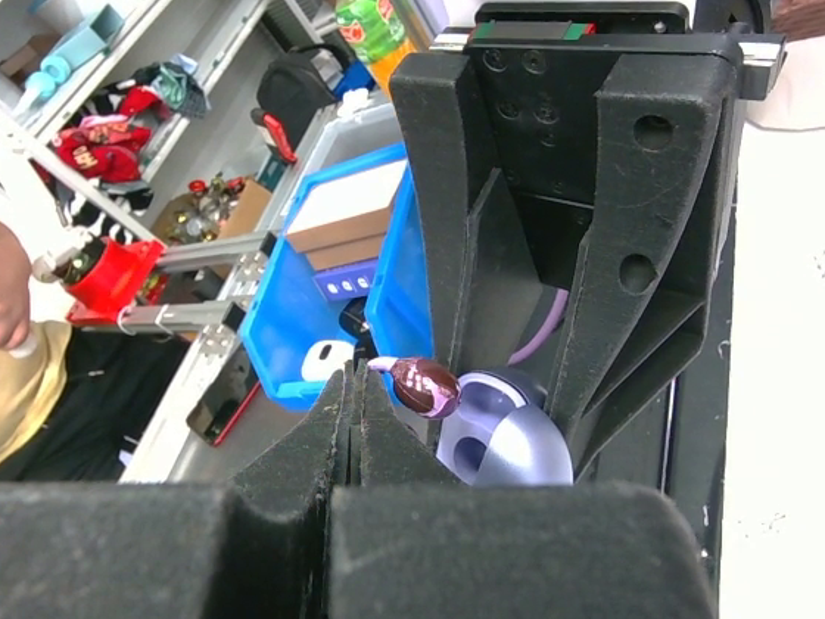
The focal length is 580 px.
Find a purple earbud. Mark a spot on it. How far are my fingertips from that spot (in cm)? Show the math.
Where the fingertips would meet: at (358, 380), depth ≈ 14.9 cm
Purple earbud: at (426, 388), depth ≈ 14.1 cm
Ahead = object depth − fingertip depth = 14.1 − 14.9 = -0.8 cm
Right of the fingertips ≈ 1.7 cm
Down from the fingertips ≈ 0.1 cm
Distance = √(ahead² + right² + down²) = √((-0.8)² + 1.7² + 0.1²) = 1.9 cm
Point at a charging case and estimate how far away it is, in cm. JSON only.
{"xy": [498, 441], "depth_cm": 13.3}
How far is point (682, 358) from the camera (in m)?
0.171
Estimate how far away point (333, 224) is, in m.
0.539
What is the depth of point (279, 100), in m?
2.126
